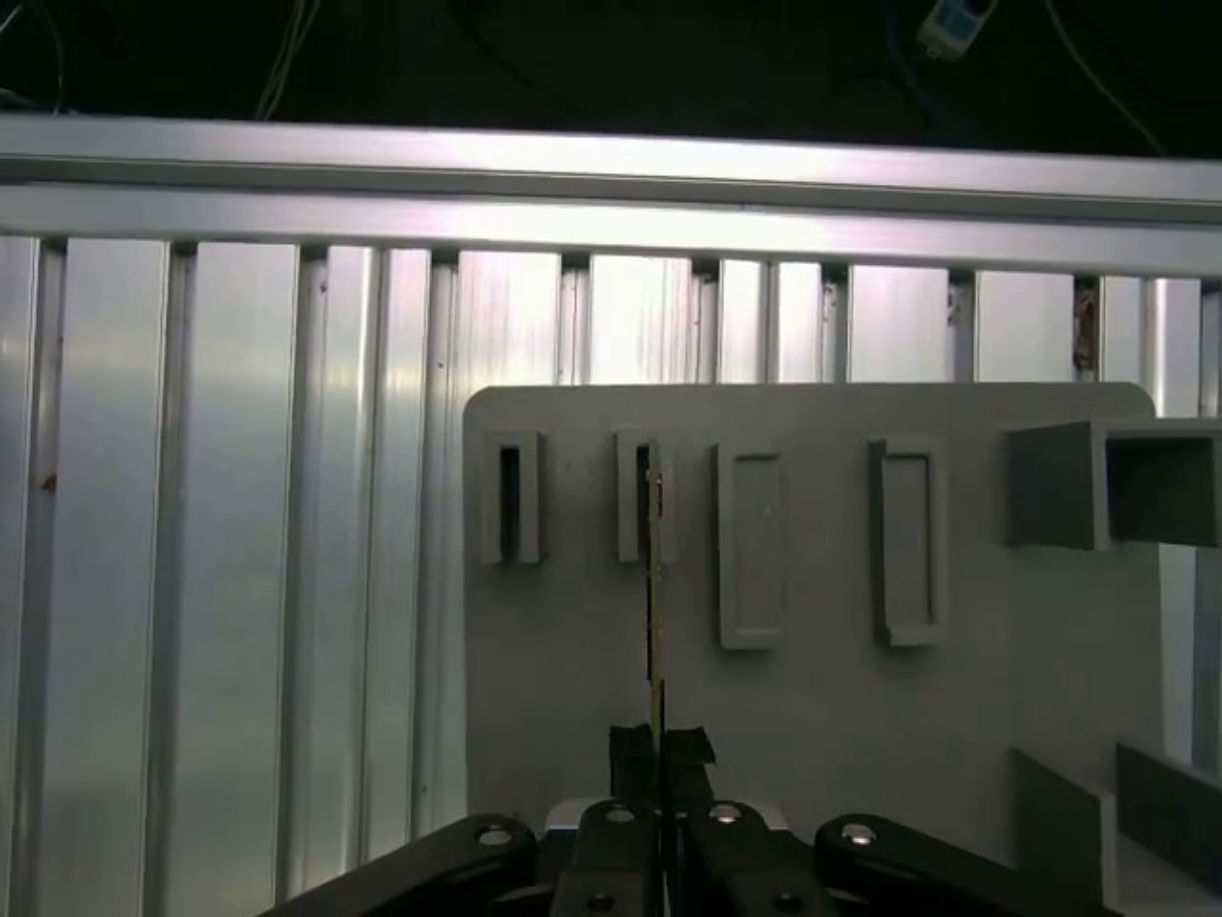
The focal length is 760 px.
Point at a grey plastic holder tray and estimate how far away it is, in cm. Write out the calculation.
Position in the image: (884, 658)
Opposite edges: (468, 648), (1158, 648)
Apparent size = 1158 - 468 = 690 px
Physical size ≈ 20.6 cm
Depth = focal length × physical size / apparent size = 760 × 20.6 / 690 = 22.7 cm
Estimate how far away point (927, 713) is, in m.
0.22
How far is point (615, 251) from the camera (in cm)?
23.4
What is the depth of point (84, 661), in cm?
22.7
